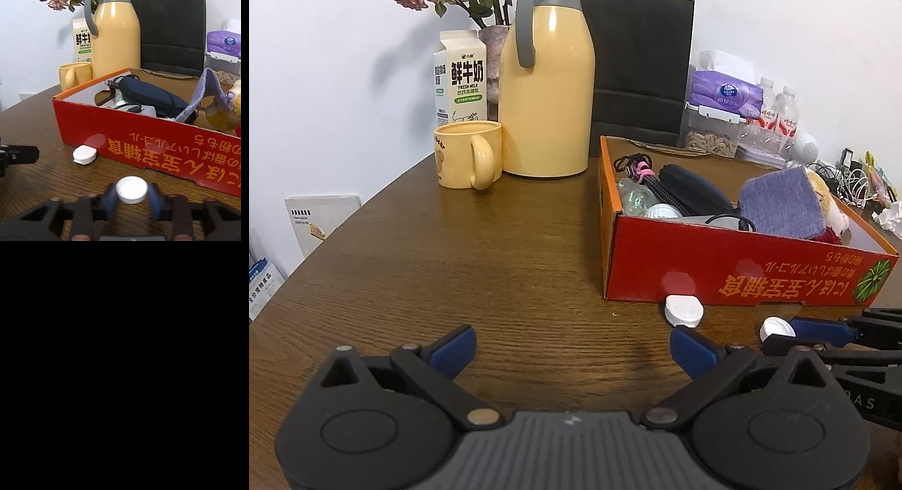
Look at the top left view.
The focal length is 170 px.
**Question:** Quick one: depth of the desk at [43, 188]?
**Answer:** about 17.2 centimetres

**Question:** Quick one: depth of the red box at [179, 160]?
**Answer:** about 15.9 centimetres

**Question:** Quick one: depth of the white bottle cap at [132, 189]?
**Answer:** about 14.9 centimetres

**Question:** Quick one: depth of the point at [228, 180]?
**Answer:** about 13.9 centimetres

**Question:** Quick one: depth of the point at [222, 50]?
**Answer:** about 38.1 centimetres

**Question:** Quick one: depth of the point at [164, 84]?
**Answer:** about 36.5 centimetres

